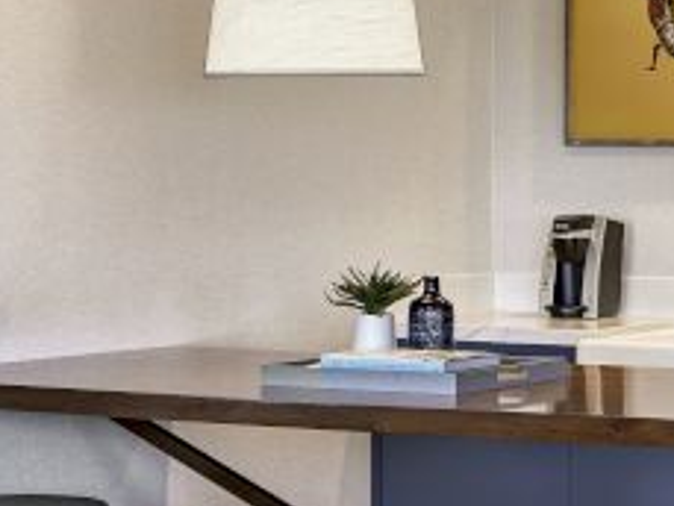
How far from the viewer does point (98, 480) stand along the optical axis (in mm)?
5831

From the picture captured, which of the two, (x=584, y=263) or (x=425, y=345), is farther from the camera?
(x=584, y=263)

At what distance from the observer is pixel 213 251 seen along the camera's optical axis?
6214mm

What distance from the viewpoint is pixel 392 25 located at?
189 inches

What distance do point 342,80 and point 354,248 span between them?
415 mm

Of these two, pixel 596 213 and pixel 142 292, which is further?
pixel 596 213

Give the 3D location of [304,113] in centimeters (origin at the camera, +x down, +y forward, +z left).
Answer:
(-34, 653, 8)

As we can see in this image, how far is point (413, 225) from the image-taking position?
6.97m

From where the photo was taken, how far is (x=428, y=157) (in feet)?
23.1

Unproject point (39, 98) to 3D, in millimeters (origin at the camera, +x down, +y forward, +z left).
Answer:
(-321, 5664, 618)

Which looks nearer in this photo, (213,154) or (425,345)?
(425,345)

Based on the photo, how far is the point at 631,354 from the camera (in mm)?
6416

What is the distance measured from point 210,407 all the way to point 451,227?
2.43m

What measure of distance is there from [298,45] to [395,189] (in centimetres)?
208

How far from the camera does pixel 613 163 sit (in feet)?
23.4

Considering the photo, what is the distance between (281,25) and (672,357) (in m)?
1.86

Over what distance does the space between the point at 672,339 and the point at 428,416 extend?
212cm

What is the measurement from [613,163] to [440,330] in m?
2.05

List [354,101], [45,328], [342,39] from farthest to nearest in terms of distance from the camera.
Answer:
[354,101] > [45,328] > [342,39]

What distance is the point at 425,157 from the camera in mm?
7017

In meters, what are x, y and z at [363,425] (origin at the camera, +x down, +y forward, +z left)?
(0.29, 4.63, -0.05)

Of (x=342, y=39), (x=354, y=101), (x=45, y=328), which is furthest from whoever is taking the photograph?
(x=354, y=101)

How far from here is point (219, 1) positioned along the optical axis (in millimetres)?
4954
